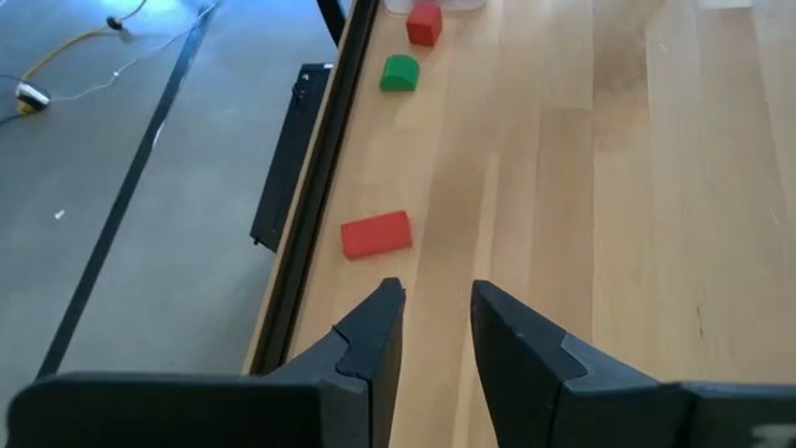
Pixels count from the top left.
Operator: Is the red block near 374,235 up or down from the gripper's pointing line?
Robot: down
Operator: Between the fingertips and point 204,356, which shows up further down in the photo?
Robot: point 204,356
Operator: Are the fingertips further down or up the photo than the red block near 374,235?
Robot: down
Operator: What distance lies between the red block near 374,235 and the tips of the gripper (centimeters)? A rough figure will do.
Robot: 25
